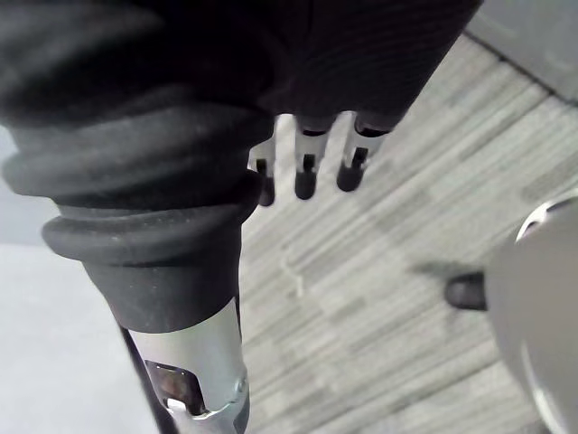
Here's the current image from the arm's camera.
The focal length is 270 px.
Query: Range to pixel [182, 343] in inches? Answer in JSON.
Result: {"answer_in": 2.6}
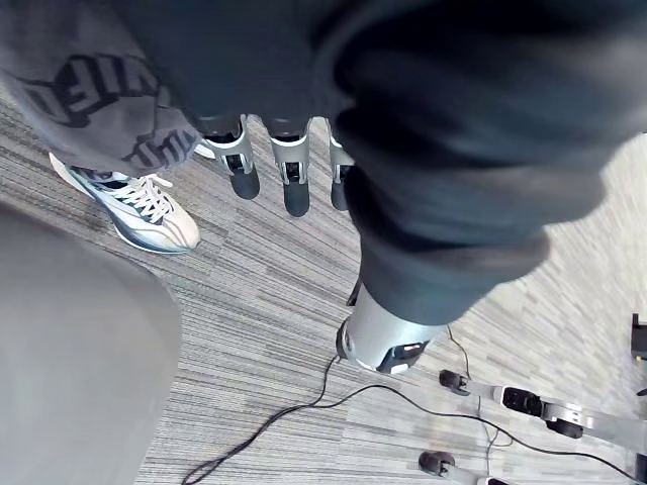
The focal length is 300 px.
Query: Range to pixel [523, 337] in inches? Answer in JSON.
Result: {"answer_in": 56.9}
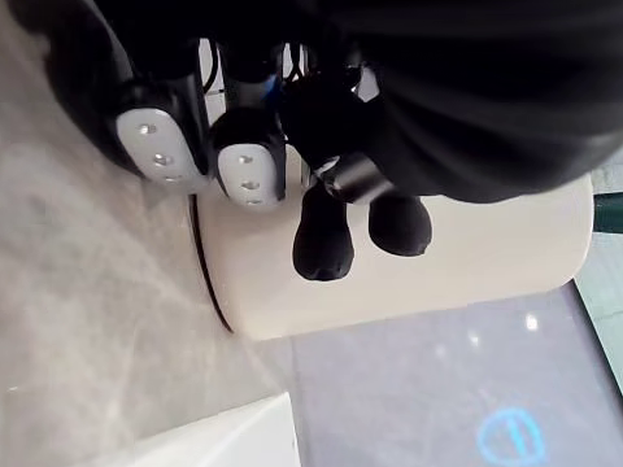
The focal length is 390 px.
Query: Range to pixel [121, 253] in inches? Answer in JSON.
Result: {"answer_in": 3.8}
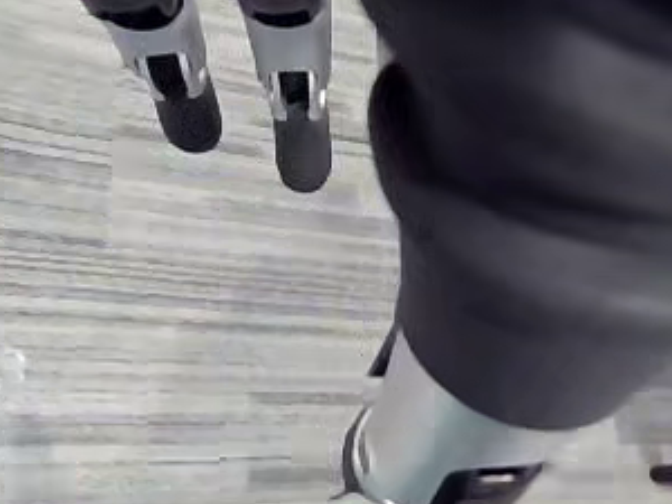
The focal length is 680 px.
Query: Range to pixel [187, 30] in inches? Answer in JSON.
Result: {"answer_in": 6.0}
